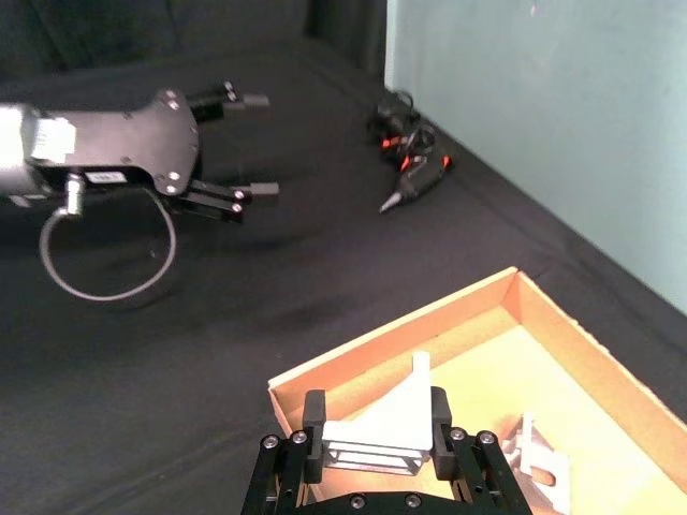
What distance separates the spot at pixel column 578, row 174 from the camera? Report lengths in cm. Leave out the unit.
68.1

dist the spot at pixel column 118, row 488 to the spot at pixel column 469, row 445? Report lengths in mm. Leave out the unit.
211

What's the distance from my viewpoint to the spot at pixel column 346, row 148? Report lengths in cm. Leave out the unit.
47.9

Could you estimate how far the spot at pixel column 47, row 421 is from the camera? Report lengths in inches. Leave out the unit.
10.4

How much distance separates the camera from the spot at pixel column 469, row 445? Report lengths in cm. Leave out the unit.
13.7

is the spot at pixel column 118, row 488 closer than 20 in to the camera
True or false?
True.

